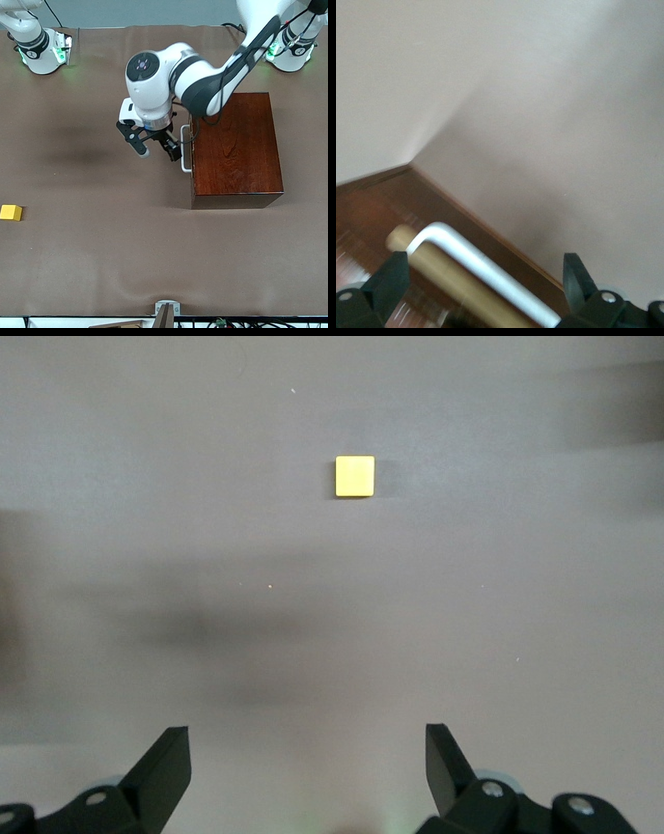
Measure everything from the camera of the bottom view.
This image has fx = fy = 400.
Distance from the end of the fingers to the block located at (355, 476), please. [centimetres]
41.5

